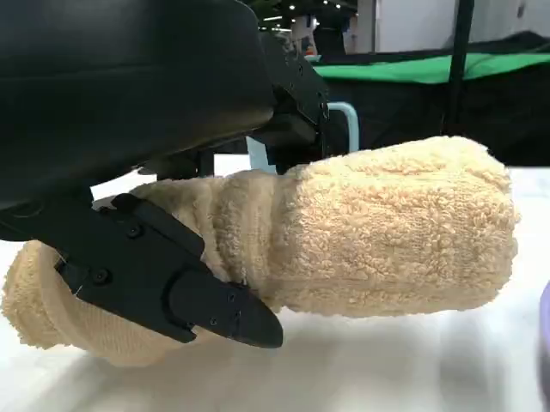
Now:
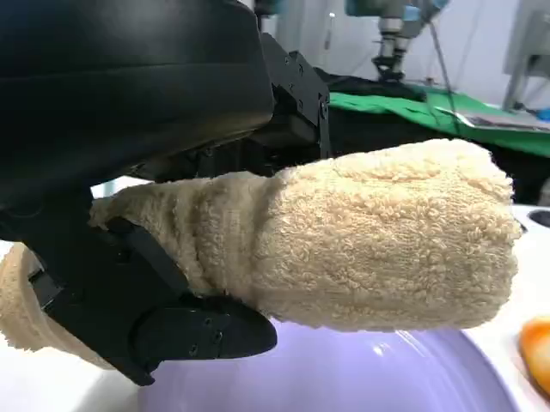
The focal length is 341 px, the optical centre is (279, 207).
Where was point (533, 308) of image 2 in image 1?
out of view
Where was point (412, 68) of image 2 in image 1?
out of view
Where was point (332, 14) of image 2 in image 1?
out of view
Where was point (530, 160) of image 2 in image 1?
out of view
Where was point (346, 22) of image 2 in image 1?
out of view
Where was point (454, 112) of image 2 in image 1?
out of view
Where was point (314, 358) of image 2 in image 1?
out of view
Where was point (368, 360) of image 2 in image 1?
out of view
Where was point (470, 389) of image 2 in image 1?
out of view
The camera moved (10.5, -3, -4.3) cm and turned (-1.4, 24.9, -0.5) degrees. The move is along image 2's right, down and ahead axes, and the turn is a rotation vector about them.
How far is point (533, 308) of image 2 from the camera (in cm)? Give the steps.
Match in image 1: out of view, so can't triangulate
Depth by eye ≈ 29.3 cm
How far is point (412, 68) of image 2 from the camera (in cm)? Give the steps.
Match in image 1: out of view, so can't triangulate
Depth by eye ≈ 168.9 cm
